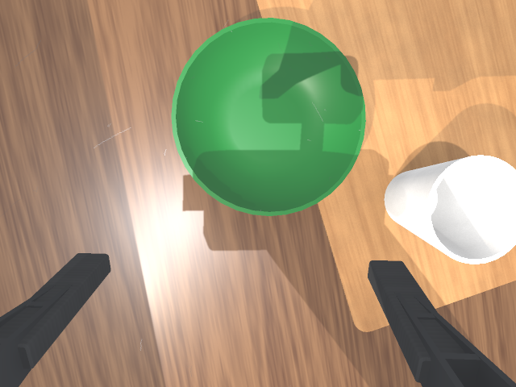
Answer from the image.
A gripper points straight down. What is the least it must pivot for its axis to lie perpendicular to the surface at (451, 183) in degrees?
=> 82
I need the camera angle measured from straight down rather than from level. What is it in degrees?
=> 6
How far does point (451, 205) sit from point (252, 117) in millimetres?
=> 168
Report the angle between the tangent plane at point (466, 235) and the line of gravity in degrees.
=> 8
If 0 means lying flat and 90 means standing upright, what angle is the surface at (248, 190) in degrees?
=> 43
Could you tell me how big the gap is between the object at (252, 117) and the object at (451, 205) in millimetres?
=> 39
